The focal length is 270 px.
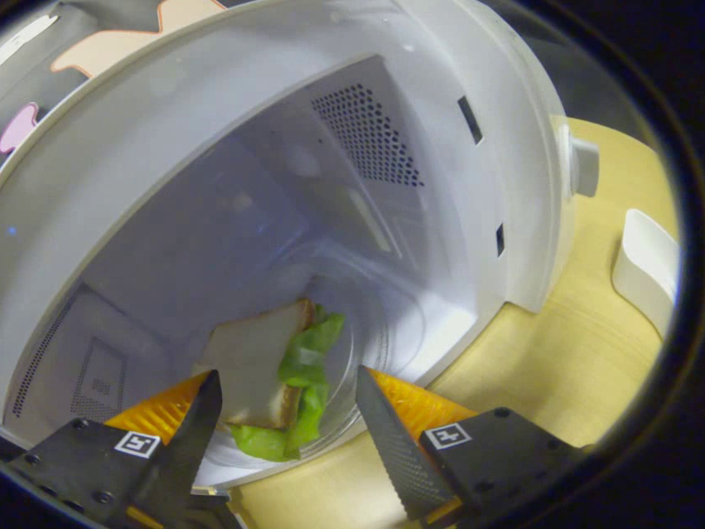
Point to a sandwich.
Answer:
[258,361]

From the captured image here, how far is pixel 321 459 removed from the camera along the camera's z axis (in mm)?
173

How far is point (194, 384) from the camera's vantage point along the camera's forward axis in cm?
10.5

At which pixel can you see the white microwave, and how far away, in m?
[216, 116], 0.044 m

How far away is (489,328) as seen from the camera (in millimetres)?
206

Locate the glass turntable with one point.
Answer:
[365,323]

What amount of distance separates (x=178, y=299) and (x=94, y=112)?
336 millimetres

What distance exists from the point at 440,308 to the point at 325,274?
0.428 feet

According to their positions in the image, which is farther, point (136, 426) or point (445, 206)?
point (445, 206)

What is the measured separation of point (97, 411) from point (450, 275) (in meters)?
0.292

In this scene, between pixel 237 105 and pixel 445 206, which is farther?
pixel 445 206

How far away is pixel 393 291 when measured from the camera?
23.0 centimetres

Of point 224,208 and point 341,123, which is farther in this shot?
point 224,208

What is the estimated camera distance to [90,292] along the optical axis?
21.4 centimetres

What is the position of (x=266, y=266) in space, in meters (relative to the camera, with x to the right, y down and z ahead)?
(-0.113, 0.003, 0.341)

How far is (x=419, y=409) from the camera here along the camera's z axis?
9.7cm

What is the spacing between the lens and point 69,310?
159 mm

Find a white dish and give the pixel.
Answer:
[647, 269]

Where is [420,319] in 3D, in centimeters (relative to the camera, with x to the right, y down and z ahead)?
(5.4, 4.7, 20.0)

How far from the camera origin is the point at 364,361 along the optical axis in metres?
0.192

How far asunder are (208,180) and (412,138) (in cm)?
27.0
